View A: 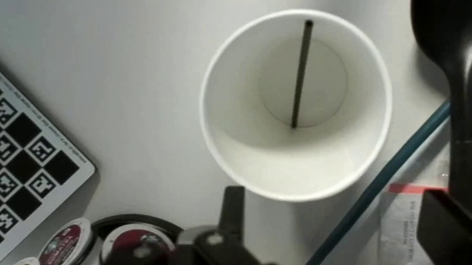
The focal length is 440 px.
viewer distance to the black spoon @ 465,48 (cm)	25.8
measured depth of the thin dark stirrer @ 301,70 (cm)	23.5
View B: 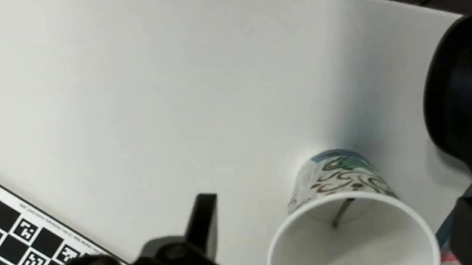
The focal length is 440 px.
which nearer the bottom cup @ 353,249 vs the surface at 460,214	surface at 460,214
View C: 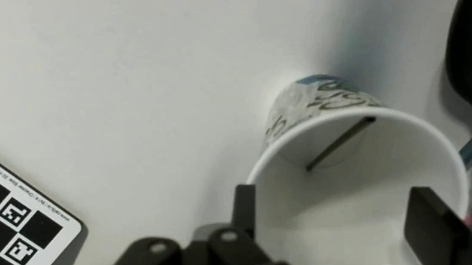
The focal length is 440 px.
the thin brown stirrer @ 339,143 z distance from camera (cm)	27.1
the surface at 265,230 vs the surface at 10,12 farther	surface at 10,12
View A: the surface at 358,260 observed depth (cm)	33.2
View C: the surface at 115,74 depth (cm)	26.8
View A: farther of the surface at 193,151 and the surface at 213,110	surface at 193,151
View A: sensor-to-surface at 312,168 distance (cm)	23.7
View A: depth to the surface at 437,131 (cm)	29.9
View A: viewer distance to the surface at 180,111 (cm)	33.2
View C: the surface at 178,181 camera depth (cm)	29.3
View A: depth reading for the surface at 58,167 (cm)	34.8
